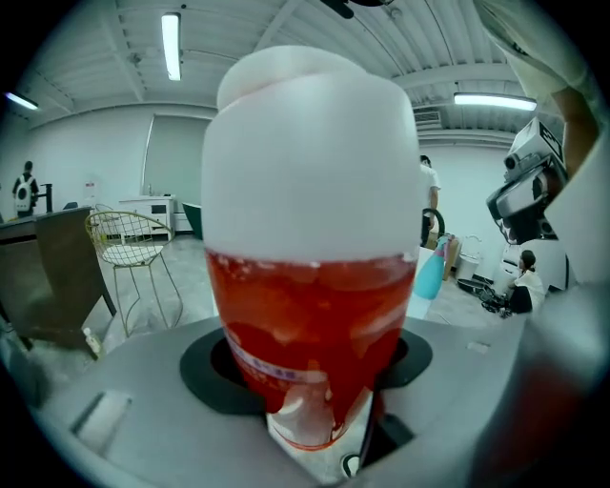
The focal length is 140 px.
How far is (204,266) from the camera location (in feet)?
4.762

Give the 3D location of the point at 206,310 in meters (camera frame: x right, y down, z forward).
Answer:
(-0.725, 0.489, 0.861)

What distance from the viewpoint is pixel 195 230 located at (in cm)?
216.7

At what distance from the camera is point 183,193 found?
2285mm

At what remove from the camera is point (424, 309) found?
311 mm

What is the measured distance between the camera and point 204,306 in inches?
35.10

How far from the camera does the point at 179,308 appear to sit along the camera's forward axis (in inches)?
31.12

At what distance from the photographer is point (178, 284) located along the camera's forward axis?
1.038 metres

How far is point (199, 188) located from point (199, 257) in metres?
1.762

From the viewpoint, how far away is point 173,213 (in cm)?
217.0

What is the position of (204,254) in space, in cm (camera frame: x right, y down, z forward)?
(-143.8, 15.8, 177.6)

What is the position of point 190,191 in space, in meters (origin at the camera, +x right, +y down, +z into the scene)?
(-2.364, -1.054, 2.360)

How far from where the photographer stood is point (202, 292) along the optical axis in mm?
1038
